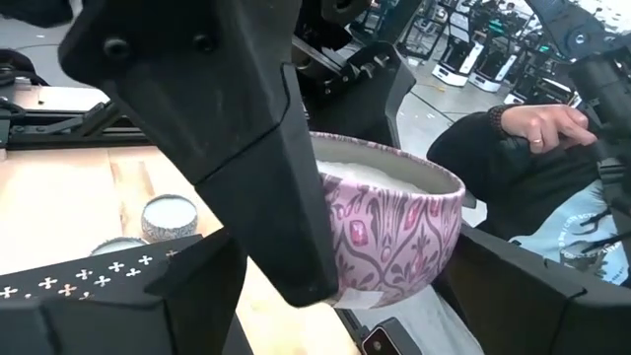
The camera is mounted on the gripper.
What two moves in the plane perpendicular to the gripper's axis would put the TCP in line with the jar? [mm]
right by 8 mm; up by 19 mm
